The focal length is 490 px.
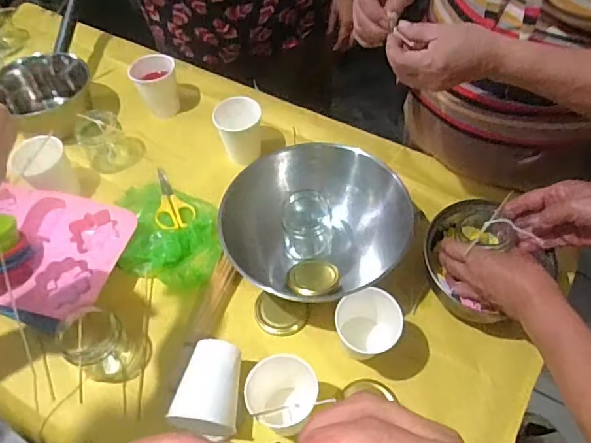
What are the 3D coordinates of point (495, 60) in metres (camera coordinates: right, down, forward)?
(0.201, -0.162, 0.490)

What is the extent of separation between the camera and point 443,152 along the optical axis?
700 mm

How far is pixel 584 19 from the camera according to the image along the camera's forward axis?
0.482m

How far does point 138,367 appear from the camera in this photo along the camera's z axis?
0.607m

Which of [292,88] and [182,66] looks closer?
[182,66]

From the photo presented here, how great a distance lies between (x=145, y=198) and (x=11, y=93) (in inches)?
11.34

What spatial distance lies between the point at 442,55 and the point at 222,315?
15.74 inches

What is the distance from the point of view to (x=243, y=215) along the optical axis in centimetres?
65.0

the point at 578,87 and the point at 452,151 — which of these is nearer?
the point at 578,87

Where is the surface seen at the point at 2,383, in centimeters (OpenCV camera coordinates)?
(-34.7, 19.2, 59.9)

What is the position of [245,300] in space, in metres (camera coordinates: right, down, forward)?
(-0.064, 0.102, 0.643)

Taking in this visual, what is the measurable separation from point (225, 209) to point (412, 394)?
0.323m

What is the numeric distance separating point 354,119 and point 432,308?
1.192m

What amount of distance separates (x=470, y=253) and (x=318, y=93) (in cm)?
69.9

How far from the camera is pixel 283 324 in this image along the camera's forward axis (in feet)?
2.083

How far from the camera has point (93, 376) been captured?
60.1cm

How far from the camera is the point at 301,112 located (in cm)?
80.2

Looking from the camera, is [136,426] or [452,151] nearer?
[136,426]

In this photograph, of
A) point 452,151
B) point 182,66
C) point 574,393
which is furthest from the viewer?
point 182,66

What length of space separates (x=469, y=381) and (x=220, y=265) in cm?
33.7

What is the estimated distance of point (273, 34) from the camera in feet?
3.019

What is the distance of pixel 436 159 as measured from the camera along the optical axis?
2.433ft

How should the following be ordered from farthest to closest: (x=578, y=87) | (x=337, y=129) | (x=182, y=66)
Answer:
(x=182, y=66) → (x=337, y=129) → (x=578, y=87)
